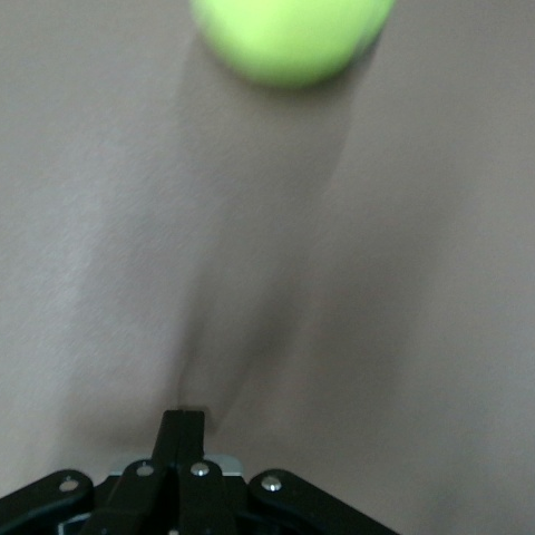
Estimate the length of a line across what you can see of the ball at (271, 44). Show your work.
Real size ≈ 5.9 cm
Edge pixels: (206, 44), (371, 44)
Size in pixels = 371 − 206 = 165 px
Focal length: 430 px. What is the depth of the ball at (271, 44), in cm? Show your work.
Distance from the camera = focal length × real size / size in pixels = 430 × 5.9 / 165 = 15.4 cm
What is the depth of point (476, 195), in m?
0.155
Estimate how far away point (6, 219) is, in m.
0.149
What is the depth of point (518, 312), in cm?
15.6
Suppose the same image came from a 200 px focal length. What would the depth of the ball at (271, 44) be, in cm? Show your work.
Distance from the camera = focal length × real size / size in pixels = 200 × 5.9 / 165 = 7.2 cm
